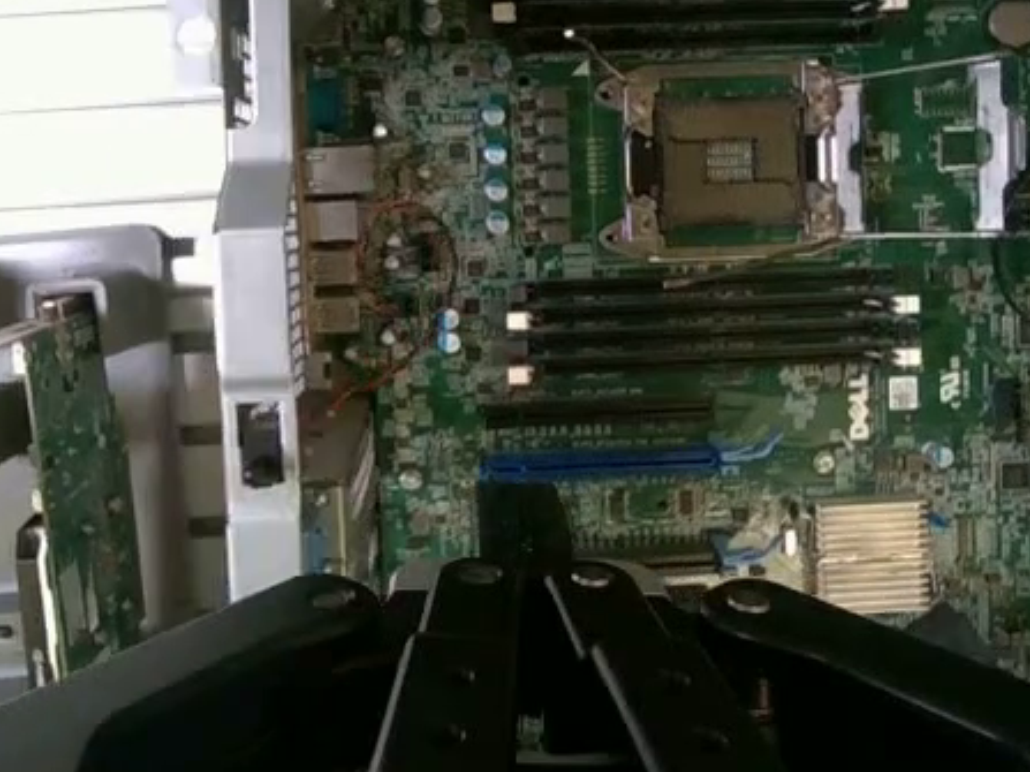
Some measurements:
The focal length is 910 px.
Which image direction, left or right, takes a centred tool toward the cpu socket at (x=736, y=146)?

Right.

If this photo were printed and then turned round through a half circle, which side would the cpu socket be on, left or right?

Left.

